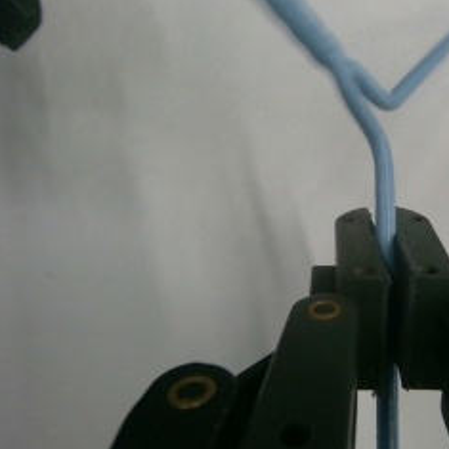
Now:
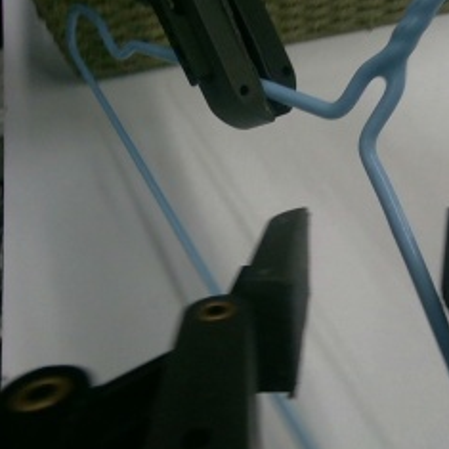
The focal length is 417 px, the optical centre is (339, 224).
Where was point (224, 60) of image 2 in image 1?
moved
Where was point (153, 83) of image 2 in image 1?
out of view
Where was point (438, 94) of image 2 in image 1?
[405, 16]
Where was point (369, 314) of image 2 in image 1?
hidden
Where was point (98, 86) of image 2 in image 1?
out of view
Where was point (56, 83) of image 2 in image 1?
out of view
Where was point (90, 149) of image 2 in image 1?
out of view
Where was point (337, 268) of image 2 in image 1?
[123, 299]
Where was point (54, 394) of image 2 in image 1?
on the gripper
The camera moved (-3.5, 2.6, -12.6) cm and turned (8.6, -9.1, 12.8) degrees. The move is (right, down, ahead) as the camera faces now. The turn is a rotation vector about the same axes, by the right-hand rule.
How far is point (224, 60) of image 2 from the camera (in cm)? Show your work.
Same point in image 1: it moved, so can't triangulate
Estimated depth ≈ 11.5 cm
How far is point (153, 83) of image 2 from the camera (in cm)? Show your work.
Same point in image 1: out of view, so can't triangulate
Estimated depth ≈ 31.9 cm
